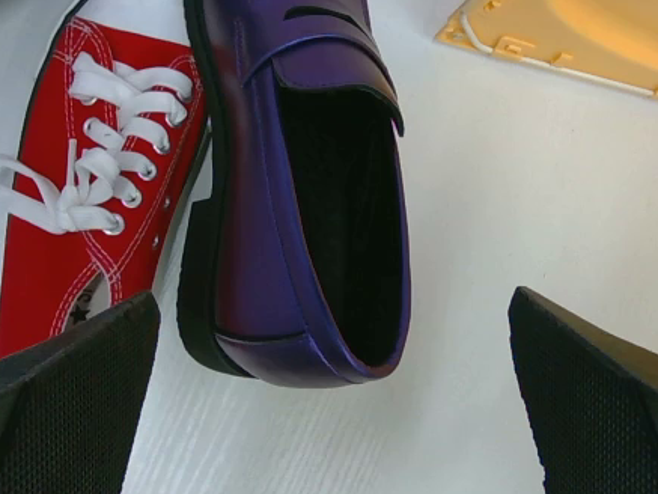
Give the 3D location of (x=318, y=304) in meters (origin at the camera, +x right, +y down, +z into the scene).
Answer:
(-0.004, 0.022, 0.226)

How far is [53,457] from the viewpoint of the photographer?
0.097 m

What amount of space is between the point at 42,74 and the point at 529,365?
26.3 centimetres

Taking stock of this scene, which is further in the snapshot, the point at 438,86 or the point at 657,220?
the point at 657,220

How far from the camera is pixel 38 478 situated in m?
0.092

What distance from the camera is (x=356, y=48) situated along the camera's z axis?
248 millimetres

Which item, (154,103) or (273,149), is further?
(154,103)

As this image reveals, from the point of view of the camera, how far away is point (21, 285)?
0.862 feet

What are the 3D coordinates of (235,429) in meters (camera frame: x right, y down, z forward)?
(-0.051, 0.099, 0.324)

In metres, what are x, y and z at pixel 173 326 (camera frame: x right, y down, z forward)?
(-0.084, 0.042, 0.321)

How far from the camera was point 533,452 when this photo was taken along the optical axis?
1.199 ft

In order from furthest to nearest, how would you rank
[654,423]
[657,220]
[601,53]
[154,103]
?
[657,220], [601,53], [154,103], [654,423]

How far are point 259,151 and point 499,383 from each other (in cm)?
21.9

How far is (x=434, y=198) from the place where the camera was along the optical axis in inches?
14.40

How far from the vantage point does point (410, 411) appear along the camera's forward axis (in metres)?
0.349

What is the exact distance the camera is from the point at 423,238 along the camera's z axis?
36.1 cm

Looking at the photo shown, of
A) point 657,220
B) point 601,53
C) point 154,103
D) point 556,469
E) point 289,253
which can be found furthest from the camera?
point 657,220

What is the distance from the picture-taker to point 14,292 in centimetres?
26.3

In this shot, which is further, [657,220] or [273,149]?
[657,220]

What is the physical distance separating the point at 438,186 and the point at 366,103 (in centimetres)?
11.8

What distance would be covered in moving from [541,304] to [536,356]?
1.1 centimetres

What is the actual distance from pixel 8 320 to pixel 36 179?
64 millimetres

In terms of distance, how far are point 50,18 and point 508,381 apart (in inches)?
13.38
